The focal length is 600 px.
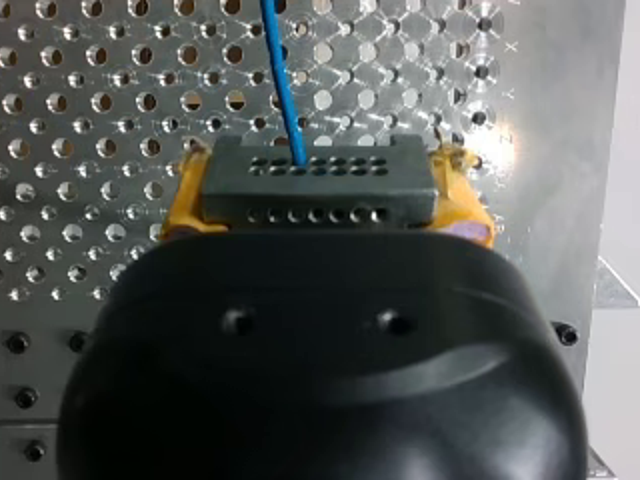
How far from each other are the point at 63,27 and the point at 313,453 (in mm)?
253

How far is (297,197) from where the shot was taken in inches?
4.75

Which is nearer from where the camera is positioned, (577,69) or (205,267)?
(205,267)

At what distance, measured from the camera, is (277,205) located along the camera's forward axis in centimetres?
12.2

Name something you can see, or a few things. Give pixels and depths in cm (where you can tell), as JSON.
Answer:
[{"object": "dark grey connector", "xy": [315, 199], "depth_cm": 12.1}, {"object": "blue cable", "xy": [279, 69]}]

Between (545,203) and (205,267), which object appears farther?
(545,203)

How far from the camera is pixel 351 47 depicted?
26.9 centimetres

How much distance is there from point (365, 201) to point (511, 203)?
18.8 centimetres

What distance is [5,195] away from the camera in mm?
278

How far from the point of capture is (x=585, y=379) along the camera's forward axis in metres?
0.310

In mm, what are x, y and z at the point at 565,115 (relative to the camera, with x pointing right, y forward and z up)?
(112, 282, 57)

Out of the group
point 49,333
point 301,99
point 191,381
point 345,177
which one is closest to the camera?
point 191,381

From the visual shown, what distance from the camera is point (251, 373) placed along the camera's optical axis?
0.071m

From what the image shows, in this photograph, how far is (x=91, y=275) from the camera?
0.948 ft

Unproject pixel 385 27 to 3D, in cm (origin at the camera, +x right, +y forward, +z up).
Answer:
(2.9, 26.8, 9.4)

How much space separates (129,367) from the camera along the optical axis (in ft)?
0.245

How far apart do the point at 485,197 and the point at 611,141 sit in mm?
62

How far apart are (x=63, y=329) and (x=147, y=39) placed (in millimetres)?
146
